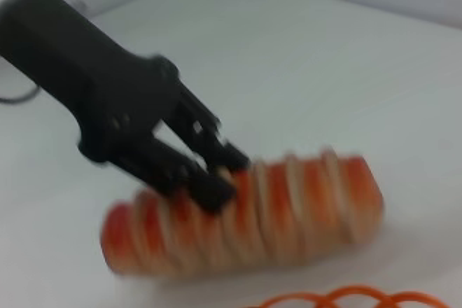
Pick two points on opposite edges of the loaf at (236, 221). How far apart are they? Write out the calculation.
True size ≈ 14.5 cm
Edges: (103, 248), (380, 193)
Size in the image = √((380 - 103)² + (248 - 193)²) = 282 px
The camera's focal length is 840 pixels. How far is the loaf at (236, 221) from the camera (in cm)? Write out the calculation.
Depth = focal length · true size / size in the image = 840 · 14.5 / 282 = 43.2 cm
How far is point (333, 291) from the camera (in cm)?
39.9
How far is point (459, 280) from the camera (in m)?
0.407
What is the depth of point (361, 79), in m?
0.629
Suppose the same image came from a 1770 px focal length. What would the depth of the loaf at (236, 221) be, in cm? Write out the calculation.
Depth = focal length · true size / size in the image = 1770 · 14.5 / 282 = 91.0 cm
